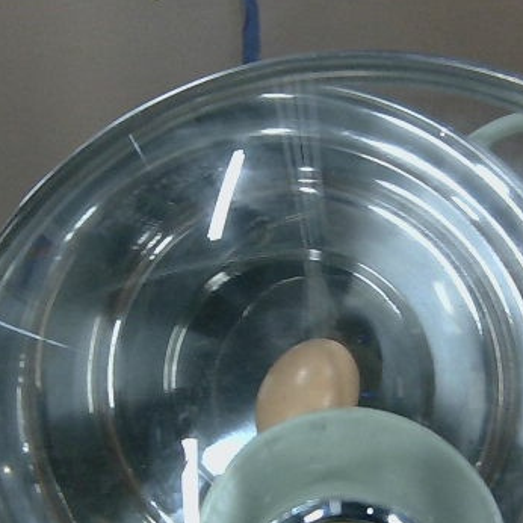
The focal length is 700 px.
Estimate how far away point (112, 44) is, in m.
0.393
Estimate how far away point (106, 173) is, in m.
0.206
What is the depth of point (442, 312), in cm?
29.4
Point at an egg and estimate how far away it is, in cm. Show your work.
Location: (313, 377)
Edge pixels: (257, 393), (356, 366)
Apparent span = √((356 - 257)² + (393 - 366)²) = 103 px
Real span ≈ 4.7 cm
Depth = focal length × real span / apparent span = 700 × 4.7 / 103 = 31.9 cm
